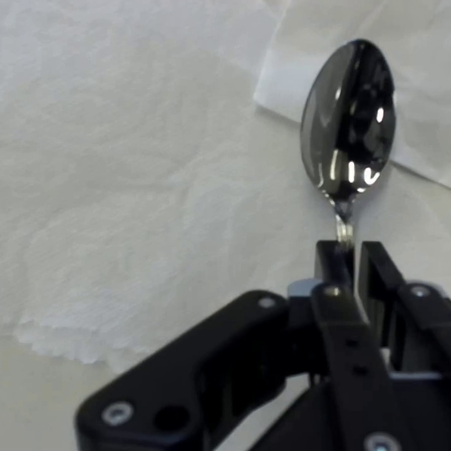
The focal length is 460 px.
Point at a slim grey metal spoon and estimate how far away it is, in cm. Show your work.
Position in the image: (347, 126)
Edge pixels: (337, 220), (357, 39)
Size in the image = √((357 − 337)² + (220 − 39)²) = 182 px
Actual size ≈ 6.4 cm
Distance = focal length × actual size / size in the image = 460 × 6.4 / 182 = 16.2 cm
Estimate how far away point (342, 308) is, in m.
0.119
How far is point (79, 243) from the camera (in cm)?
16.2
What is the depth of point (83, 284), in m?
0.166
